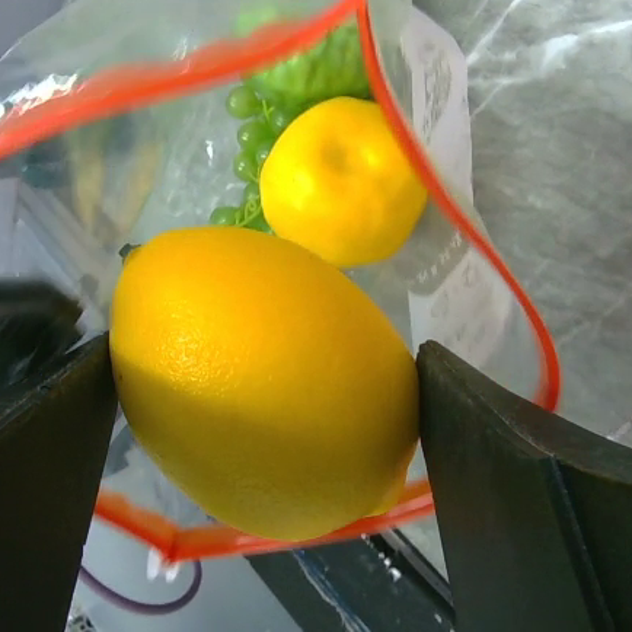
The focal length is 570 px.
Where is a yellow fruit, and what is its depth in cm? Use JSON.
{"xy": [267, 383], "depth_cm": 11.4}
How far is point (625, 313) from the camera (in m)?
0.23
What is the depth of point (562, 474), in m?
0.07
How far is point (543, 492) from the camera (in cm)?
7.0
